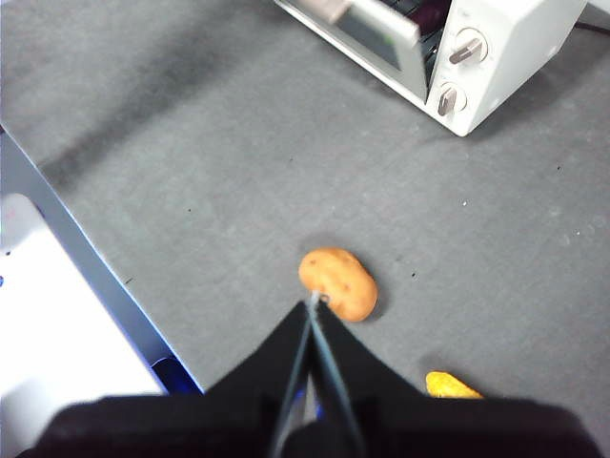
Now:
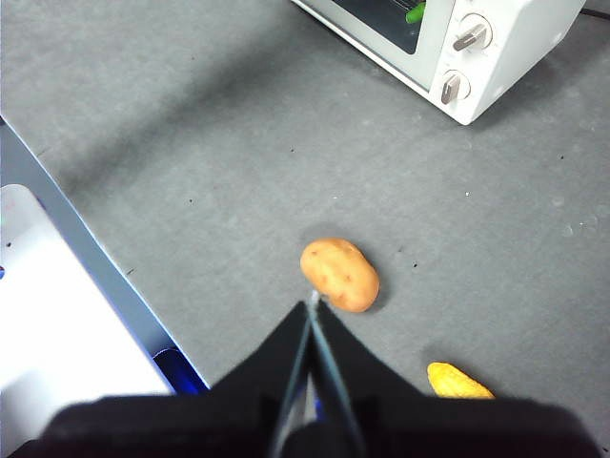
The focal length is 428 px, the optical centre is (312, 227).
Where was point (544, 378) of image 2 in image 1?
[543, 387]
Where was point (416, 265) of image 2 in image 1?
[414, 274]
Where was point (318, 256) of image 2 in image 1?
[317, 265]
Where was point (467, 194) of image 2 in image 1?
[464, 203]
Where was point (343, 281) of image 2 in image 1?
[341, 290]
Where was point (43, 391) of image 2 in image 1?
[42, 399]
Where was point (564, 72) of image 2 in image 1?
[559, 85]
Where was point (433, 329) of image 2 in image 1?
[431, 338]
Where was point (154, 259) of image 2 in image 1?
[153, 268]
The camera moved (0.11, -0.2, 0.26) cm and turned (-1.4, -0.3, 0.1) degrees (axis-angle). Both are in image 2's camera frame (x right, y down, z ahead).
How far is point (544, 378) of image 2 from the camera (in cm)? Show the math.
Match in image 1: (543, 387)
Lens distortion: small
Corrected for the turn = (543, 387) rotated by (1.4, 0.3, -0.1) degrees = (544, 375)
Disparity in y = 375 - 378 = -3 px, too small to triangulate
Estimated depth ≈ 43.9 cm
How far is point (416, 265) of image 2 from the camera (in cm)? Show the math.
Match in image 1: (414, 274)
Lens distortion: small
Corrected for the turn = (414, 274) rotated by (1.4, 0.3, -0.1) degrees = (416, 263)
Disparity in y = 263 - 265 = -2 px, too small to triangulate
Estimated depth ≈ 49.4 cm
